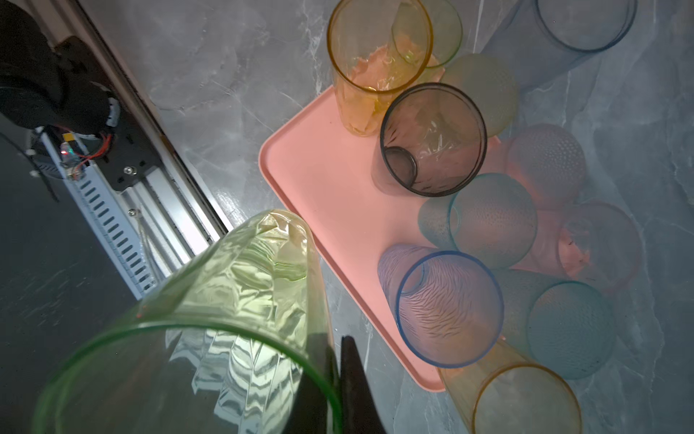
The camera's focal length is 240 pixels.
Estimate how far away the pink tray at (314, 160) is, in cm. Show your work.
Physical span ≈ 12.9 cm
Edges: (337, 275), (417, 216)
Span in the image = √((417 - 337)² + (275 - 216)²) = 99 px
Distance from the camera = focal length · physical span / span in the image = 240 · 12.9 / 99 = 31.3 cm
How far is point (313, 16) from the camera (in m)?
0.34
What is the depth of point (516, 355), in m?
0.20
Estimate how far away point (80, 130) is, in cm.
29.5
